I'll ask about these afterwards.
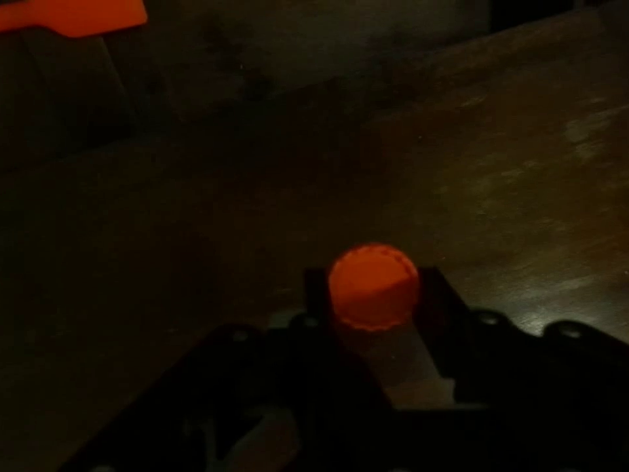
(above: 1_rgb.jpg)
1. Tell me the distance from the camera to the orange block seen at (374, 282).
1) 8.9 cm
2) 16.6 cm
2) 16.6 cm
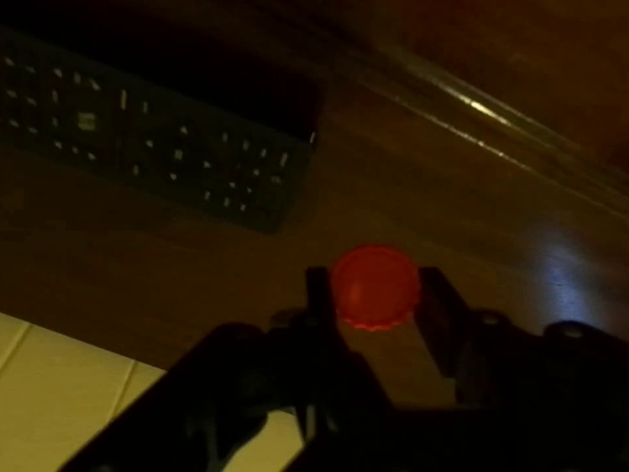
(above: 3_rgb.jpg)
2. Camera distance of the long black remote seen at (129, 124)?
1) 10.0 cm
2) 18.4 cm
2) 18.4 cm
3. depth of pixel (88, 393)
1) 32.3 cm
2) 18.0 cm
1) 32.3 cm
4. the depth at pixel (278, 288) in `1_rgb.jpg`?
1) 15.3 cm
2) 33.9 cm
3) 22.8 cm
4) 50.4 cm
2) 33.9 cm
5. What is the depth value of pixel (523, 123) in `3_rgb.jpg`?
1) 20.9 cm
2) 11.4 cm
1) 20.9 cm
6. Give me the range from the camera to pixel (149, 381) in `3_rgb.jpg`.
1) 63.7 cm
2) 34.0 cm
2) 34.0 cm
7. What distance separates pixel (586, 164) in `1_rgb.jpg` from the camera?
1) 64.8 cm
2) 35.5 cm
2) 35.5 cm
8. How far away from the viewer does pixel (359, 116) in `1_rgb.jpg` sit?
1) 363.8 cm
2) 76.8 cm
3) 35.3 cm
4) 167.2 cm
3) 35.3 cm
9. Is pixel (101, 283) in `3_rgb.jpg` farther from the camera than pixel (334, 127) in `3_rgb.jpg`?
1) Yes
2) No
1) Yes
